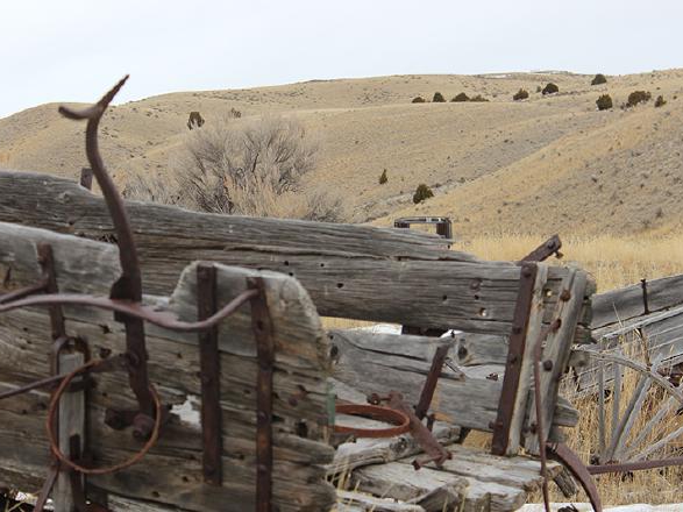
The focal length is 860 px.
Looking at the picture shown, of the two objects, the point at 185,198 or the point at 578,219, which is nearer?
the point at 185,198

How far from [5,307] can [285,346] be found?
64 centimetres

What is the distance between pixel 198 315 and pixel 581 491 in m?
3.72

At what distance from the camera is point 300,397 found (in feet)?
5.89

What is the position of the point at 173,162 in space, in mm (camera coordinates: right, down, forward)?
(-3743, -2092, 19320)

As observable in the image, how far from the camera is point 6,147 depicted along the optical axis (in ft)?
203

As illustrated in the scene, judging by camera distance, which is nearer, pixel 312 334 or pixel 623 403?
pixel 312 334

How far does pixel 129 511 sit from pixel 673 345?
4.41 meters

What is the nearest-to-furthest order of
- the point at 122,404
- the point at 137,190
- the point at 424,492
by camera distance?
the point at 122,404 → the point at 424,492 → the point at 137,190

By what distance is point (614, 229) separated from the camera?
2283 centimetres

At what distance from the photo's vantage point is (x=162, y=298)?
1.95 m

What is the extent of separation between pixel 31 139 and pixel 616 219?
48179 mm

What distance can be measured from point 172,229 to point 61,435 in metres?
1.07

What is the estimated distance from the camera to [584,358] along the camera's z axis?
306 cm

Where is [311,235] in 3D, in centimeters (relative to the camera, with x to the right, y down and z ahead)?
(-11, -7, 303)

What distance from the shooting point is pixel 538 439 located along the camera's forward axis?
2941 millimetres

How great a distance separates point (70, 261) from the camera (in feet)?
6.71

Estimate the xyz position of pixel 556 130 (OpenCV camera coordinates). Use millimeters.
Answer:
(10216, -5937, 40939)

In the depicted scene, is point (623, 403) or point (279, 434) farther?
point (623, 403)

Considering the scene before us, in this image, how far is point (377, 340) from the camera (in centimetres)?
331

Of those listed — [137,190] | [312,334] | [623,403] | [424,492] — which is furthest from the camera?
[137,190]

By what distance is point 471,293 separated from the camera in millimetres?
2896

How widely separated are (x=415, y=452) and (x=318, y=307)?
2.14 ft
